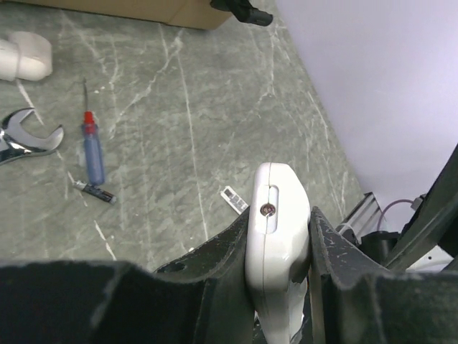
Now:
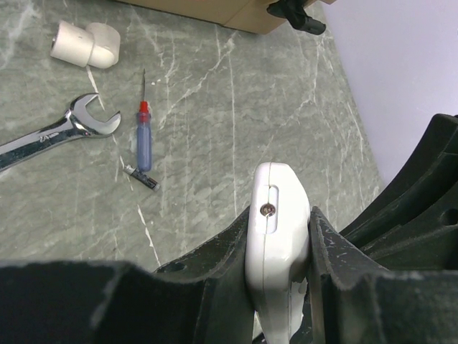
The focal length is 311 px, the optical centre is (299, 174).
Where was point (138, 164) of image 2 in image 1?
[90, 178]
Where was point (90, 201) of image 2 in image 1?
[39, 223]
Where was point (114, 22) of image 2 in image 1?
[43, 29]
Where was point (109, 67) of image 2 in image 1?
[43, 79]
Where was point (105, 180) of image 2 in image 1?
[54, 199]
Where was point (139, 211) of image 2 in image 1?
[97, 227]
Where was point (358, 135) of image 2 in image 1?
[322, 123]
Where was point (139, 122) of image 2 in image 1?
[85, 134]
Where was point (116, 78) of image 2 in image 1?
[53, 90]
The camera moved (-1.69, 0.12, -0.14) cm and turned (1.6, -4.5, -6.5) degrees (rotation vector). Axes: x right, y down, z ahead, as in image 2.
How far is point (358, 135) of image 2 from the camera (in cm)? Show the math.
In image 1: (322, 123)
Lens distortion: small
With the camera's turn undone = (322, 123) rotated by (-1.6, 4.5, 6.5) degrees = (352, 136)
Shift in x = 352 - 358 = -6 px, too small to triangulate
Estimated depth: about 77.5 cm
